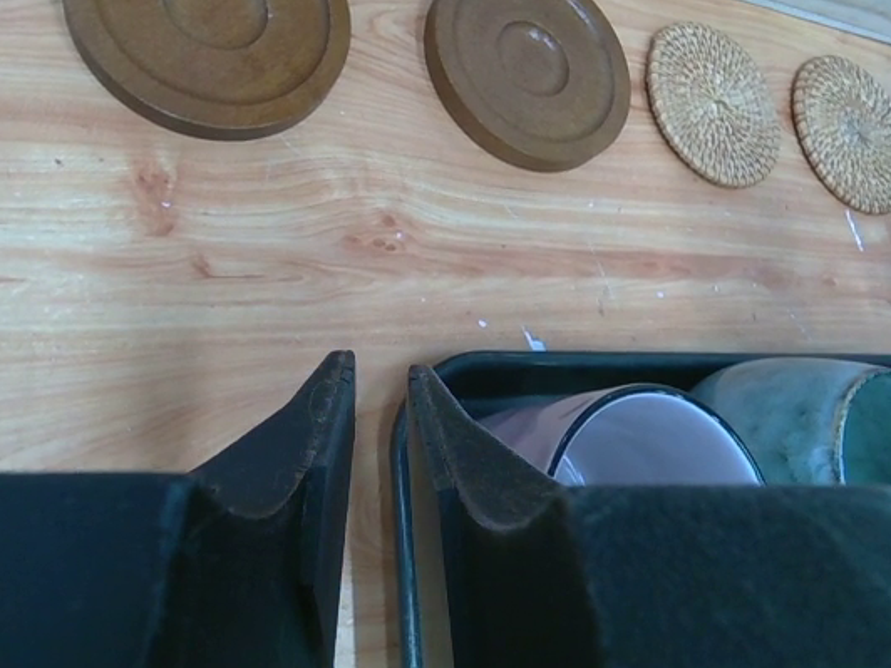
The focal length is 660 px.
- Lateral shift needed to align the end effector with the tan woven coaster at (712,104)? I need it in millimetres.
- 177 mm right, more or less.
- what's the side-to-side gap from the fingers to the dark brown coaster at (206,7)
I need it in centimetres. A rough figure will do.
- It comes to 7 cm left.
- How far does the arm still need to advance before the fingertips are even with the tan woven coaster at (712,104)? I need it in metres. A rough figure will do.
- Roughly 0.23 m.
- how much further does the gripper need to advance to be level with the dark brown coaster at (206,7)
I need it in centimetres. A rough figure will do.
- 16 cm ahead.
